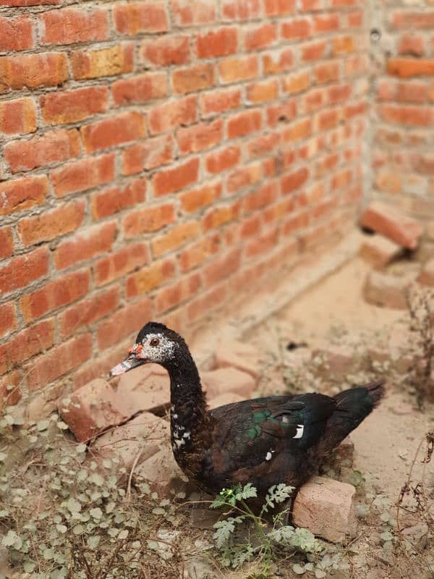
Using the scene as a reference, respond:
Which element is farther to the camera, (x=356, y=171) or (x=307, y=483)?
(x=356, y=171)

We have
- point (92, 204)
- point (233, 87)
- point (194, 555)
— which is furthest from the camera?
point (233, 87)

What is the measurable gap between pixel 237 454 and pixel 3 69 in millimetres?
1794

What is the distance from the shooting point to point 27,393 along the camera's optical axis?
3205mm

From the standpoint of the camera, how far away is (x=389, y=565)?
2715mm

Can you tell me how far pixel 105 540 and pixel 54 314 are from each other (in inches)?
40.6

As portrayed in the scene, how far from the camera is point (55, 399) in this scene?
3359 mm

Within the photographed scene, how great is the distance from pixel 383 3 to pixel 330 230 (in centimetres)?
177

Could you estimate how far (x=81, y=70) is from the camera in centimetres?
315

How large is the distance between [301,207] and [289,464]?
2655mm

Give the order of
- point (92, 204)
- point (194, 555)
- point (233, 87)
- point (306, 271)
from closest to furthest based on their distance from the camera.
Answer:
1. point (194, 555)
2. point (92, 204)
3. point (233, 87)
4. point (306, 271)

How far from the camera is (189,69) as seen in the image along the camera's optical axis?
3785mm

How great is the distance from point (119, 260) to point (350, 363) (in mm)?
1532

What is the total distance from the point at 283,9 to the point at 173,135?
1.34 meters

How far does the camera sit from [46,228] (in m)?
3.14

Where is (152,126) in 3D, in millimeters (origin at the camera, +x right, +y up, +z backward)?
(-328, 835, -3621)

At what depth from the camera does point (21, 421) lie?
10.2 feet

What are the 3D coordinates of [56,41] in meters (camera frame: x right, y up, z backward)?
(-0.68, 1.05, -3.01)

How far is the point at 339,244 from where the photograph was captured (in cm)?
577

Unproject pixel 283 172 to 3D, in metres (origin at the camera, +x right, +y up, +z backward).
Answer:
(0.45, 0.80, -4.84)

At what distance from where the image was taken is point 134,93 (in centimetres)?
347

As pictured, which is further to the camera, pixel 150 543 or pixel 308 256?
pixel 308 256

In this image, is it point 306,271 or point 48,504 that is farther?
point 306,271
